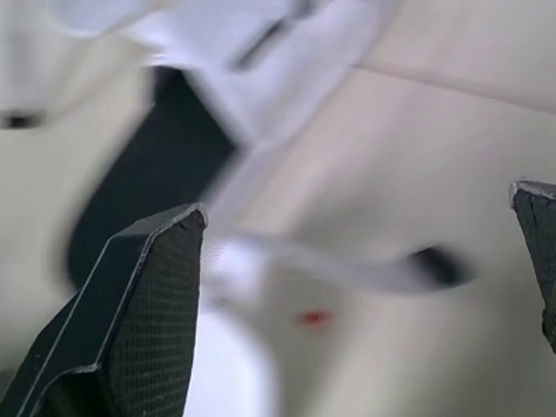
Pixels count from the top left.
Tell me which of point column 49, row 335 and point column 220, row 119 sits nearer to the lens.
point column 49, row 335
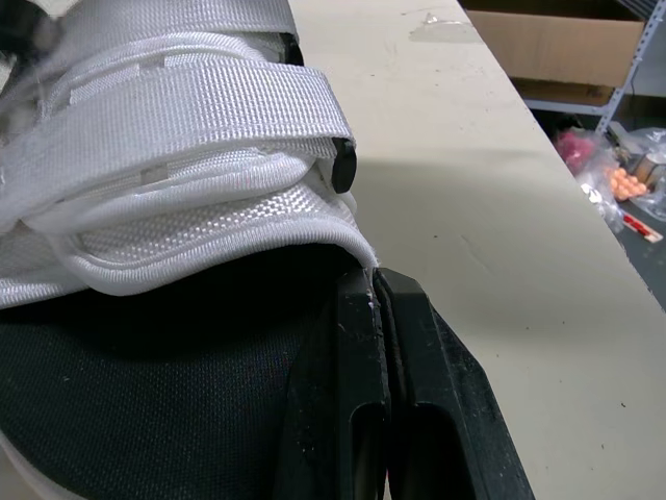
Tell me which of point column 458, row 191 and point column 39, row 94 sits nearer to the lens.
point column 39, row 94
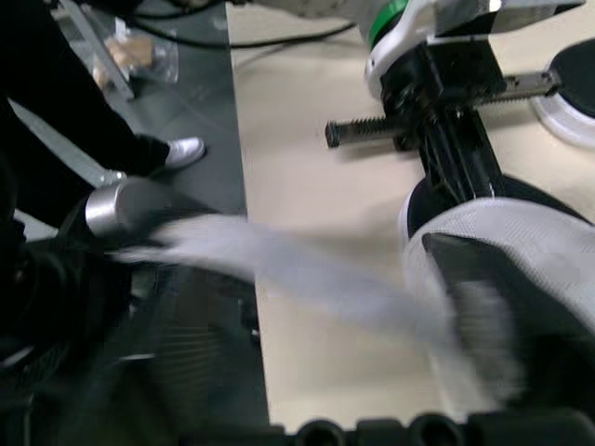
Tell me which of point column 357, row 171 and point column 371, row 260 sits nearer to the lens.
point column 371, row 260
